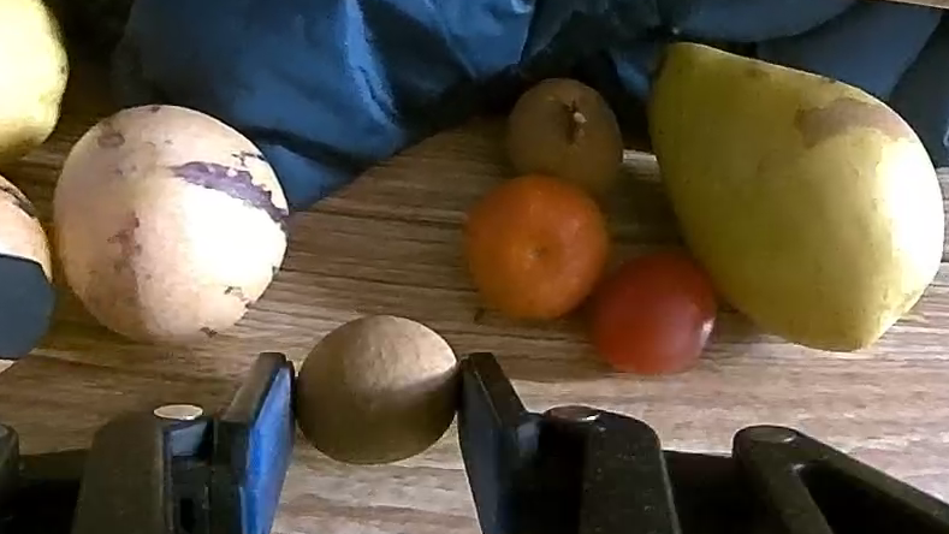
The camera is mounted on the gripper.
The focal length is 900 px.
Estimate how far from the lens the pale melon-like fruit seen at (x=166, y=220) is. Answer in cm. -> Roughly 16.4cm.
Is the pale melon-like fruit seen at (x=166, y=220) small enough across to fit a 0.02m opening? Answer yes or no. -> No.
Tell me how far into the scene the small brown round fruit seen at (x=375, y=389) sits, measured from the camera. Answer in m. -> Roughly 0.134m.
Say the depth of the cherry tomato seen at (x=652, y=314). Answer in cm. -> Roughly 17.2cm.
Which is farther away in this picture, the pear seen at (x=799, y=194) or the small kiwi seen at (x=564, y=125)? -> The small kiwi.
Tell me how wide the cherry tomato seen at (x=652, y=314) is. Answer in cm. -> Roughly 2.8cm.
